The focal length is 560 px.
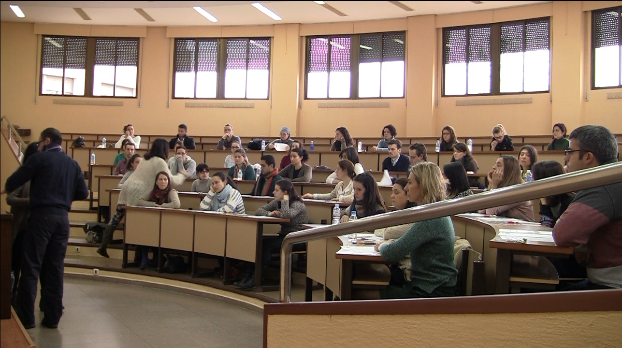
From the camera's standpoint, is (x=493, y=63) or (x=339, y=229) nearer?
(x=339, y=229)

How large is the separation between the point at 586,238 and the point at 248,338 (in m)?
2.95

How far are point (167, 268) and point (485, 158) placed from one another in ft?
15.7

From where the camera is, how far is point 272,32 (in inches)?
559

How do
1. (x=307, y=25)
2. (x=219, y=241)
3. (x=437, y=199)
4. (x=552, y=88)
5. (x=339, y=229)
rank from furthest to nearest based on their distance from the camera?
1. (x=307, y=25)
2. (x=552, y=88)
3. (x=219, y=241)
4. (x=437, y=199)
5. (x=339, y=229)

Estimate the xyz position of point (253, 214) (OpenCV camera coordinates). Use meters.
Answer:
(-0.70, 0.49, 6.85)

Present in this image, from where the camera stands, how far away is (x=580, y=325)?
178cm

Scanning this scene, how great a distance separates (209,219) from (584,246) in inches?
178

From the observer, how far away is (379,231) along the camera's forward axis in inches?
177

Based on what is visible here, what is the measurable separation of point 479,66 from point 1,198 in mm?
12023

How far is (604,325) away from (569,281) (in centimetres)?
147

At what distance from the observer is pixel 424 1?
39.9ft

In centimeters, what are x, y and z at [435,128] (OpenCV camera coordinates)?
(289, -105, 1299)

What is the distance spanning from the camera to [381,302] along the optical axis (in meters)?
2.30

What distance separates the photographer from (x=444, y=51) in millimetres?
12984

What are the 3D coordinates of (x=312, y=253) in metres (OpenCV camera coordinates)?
(0.02, 0.65, 4.61)

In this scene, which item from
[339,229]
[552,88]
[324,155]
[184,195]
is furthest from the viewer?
[552,88]

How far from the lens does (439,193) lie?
331 centimetres

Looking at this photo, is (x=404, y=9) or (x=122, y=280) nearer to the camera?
(x=122, y=280)

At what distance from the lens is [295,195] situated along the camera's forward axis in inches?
237

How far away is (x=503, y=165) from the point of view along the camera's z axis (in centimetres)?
480

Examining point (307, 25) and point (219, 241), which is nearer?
point (219, 241)

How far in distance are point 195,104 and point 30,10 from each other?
14.7 ft
